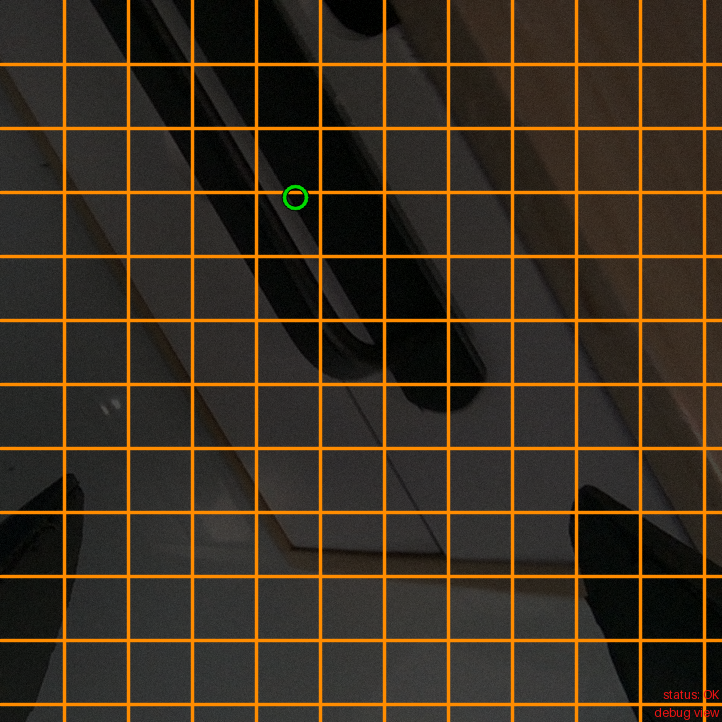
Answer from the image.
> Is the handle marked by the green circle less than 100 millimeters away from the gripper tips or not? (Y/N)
Y
